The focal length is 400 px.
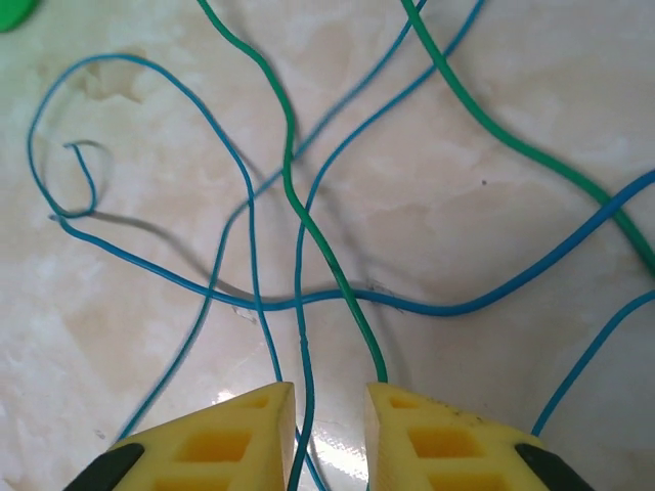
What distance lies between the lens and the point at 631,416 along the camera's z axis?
10.1 cm

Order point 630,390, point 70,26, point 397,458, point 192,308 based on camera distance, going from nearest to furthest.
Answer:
point 397,458
point 630,390
point 192,308
point 70,26

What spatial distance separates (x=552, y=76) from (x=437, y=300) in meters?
0.074

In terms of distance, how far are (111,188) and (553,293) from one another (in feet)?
0.578

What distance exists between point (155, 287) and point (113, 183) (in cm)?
5.4

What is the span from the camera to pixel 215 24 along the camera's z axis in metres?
0.164

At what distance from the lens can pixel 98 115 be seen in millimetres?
185

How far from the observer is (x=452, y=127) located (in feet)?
0.413

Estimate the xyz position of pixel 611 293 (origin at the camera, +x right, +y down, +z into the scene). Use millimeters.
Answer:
(75, 12, 106)

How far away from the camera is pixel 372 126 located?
0.445 ft

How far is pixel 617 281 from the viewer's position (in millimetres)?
106

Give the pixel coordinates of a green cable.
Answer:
[292,194]

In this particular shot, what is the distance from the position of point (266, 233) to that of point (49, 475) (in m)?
0.144

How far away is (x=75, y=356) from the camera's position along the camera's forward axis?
17.4cm

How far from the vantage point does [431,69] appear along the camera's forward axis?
130 millimetres

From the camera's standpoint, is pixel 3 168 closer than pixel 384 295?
No

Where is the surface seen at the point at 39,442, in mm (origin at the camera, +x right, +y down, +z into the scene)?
(-128, 85, 176)

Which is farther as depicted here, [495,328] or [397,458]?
[495,328]
